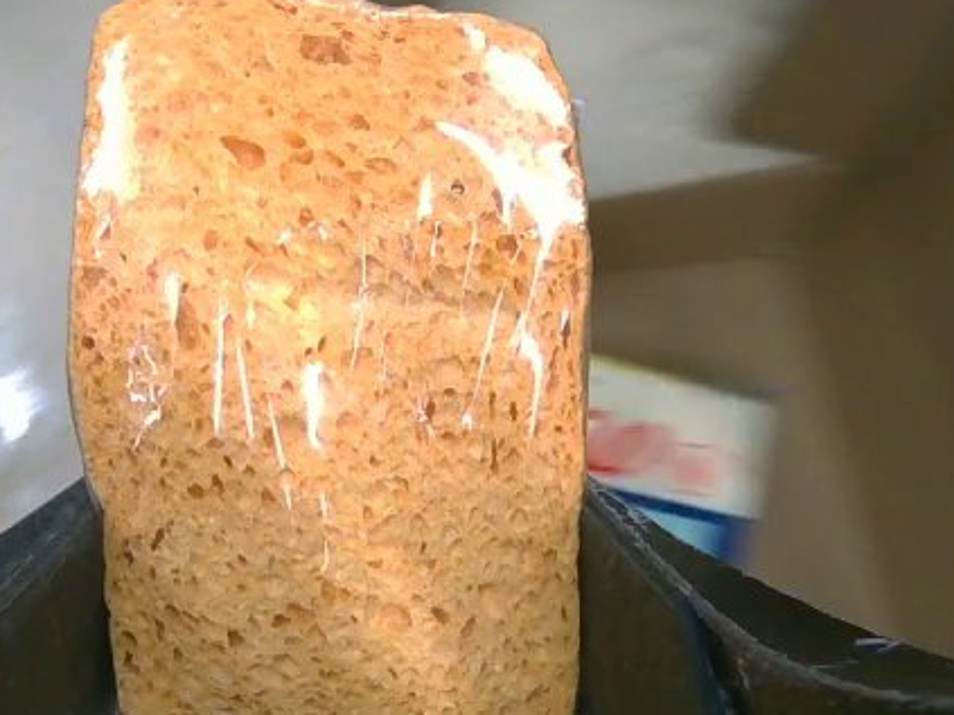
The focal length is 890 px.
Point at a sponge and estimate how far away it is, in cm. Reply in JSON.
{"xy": [332, 368], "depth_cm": 9.8}
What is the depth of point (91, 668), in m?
0.07
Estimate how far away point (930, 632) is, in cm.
30.1
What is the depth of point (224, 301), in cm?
9.7
